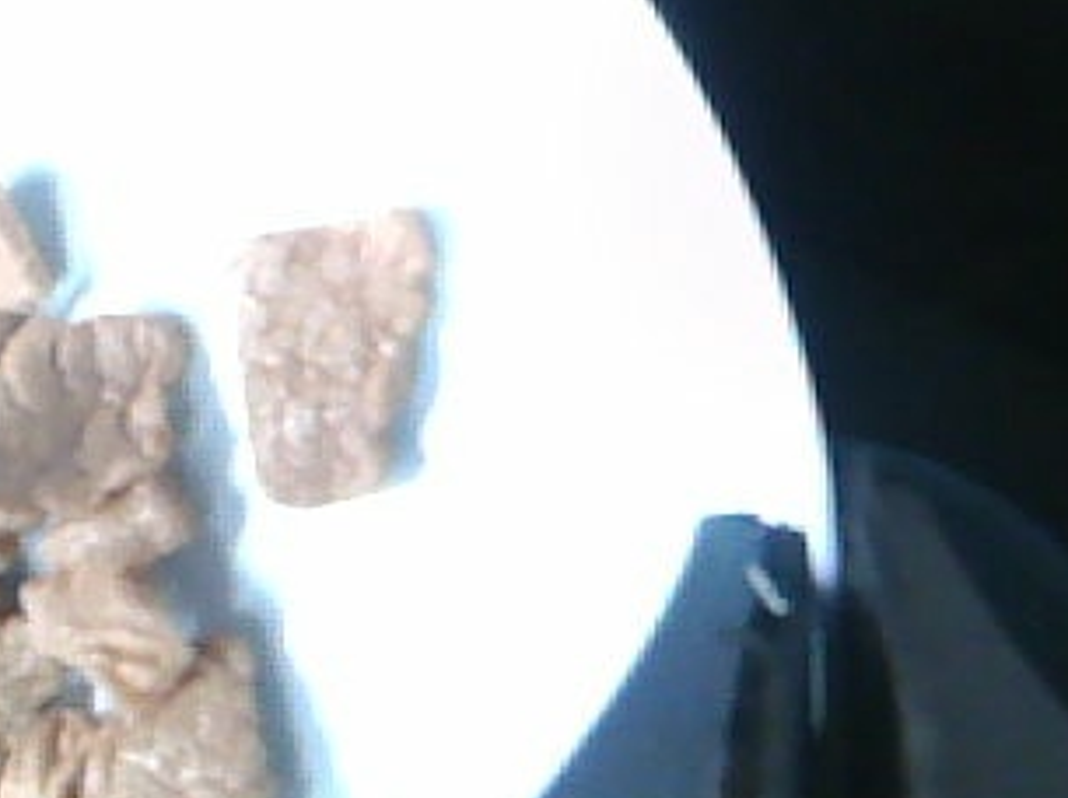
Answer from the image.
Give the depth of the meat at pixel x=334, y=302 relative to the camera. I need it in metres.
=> The depth is 0.140 metres.
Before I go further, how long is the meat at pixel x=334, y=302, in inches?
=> Best guess, 0.9 inches.
